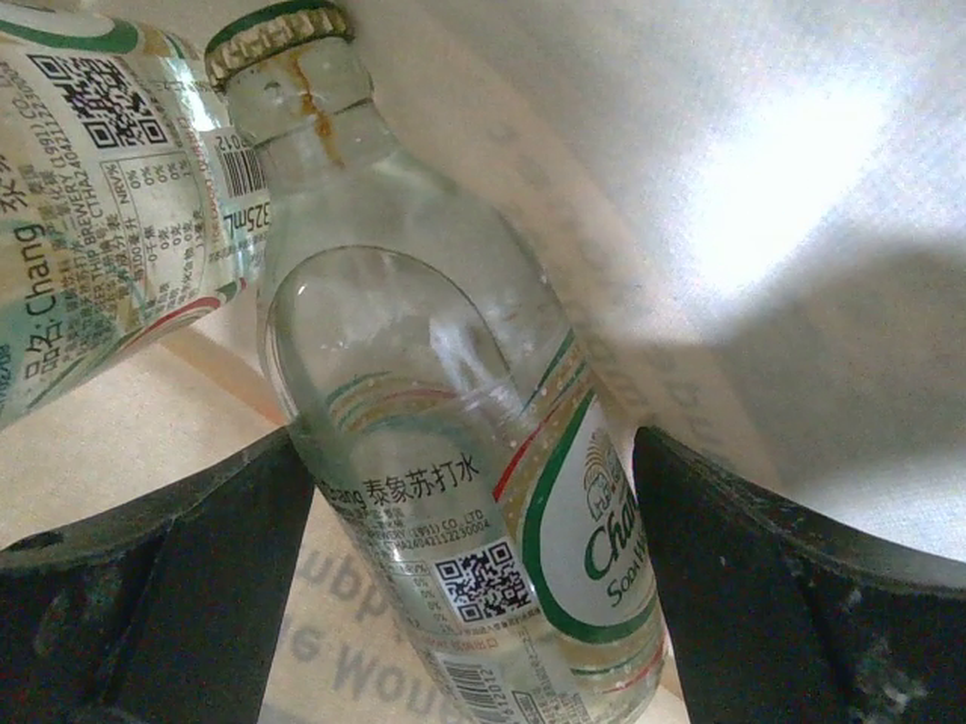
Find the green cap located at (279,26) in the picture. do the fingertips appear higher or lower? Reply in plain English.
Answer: In the picture, the fingertips appear lower than the green cap located at (279,26).
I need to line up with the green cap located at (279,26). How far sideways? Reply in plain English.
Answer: The left/right gap between the gripper fingers and the green cap located at (279,26) measures 3.6 cm left.
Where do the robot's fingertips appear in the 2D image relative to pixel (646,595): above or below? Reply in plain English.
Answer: In the 2D image, the robot's fingertips are above pixel (646,595).
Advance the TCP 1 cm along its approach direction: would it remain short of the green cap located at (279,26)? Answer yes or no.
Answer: yes
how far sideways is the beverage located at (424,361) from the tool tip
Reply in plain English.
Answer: The lateral move that lines the hand up with the beverage located at (424,361) is 1.1 cm left.
